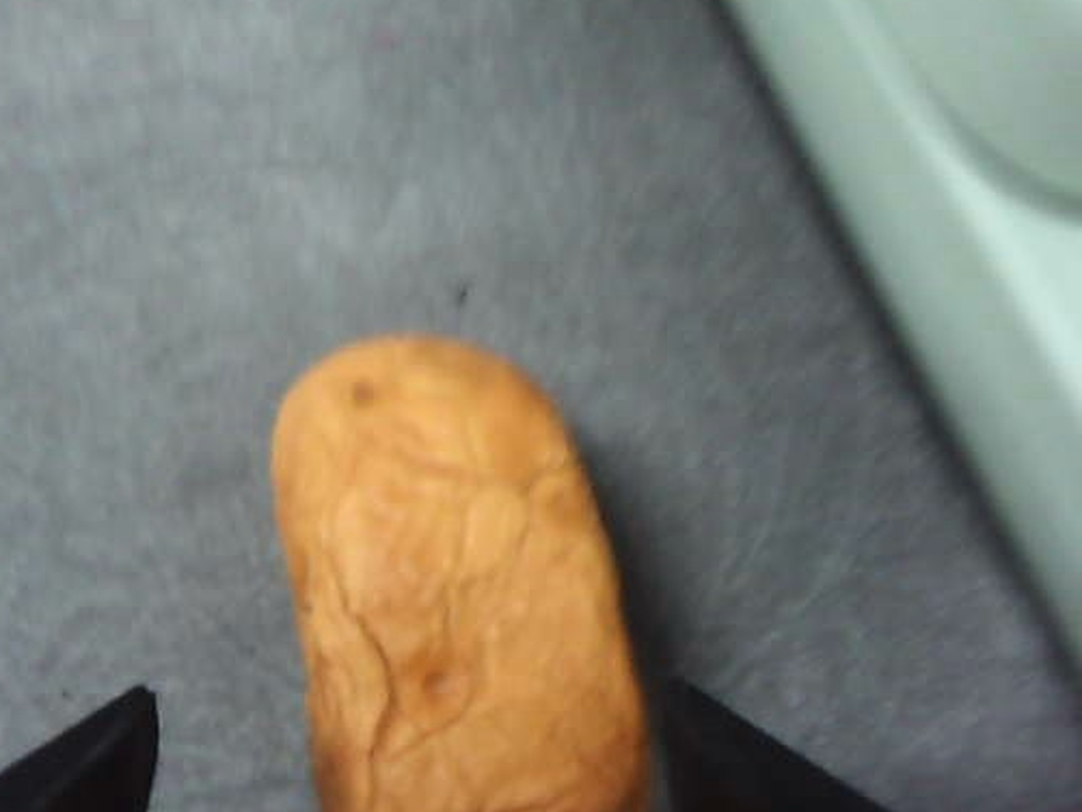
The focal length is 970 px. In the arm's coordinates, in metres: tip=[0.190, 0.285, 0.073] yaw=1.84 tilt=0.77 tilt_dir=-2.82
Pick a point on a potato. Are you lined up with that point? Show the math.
Potato: pixel (480, 739)
Where the gripper would land if it went straight down: (416, 717)
Gap right in the picture ≈ 0.008 m
Gap up in the picture ≈ -0.002 m
Picture right, in the arm's axes = (cos(yaw), sin(yaw)) = (cos(1.84), sin(1.84)) = (-0.266, 0.964)
Picture up, in the arm's axes = (-sin(yaw), cos(yaw)) = (-0.964, -0.266)
Move = gap right × picture right + gap up × picture up = 0.008 × (-0.266, 0.964) + (-0.002) × (-0.964, -0.266) = (0.000, 0.008) m
Goal = tip + move = (0.190, 0.285) + (0.000, 0.008) = (0.190, 0.293) m
Distance to move = √(0.000² + 0.008²) = 0.008 m
Lined up (within 0.02 m)? 0.008 < 0.02, so yes
